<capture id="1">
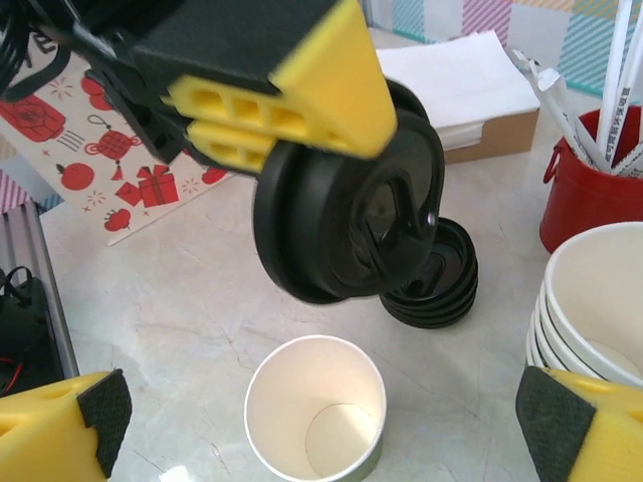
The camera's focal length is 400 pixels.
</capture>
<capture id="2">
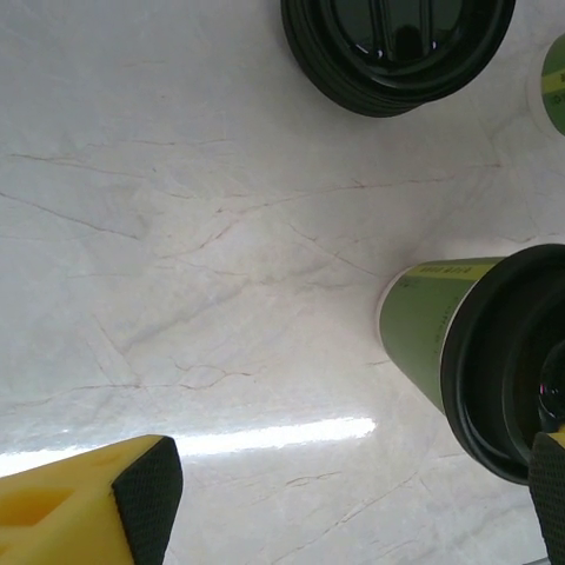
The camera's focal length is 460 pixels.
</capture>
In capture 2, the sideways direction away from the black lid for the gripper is left.
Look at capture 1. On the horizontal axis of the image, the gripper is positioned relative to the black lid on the left.
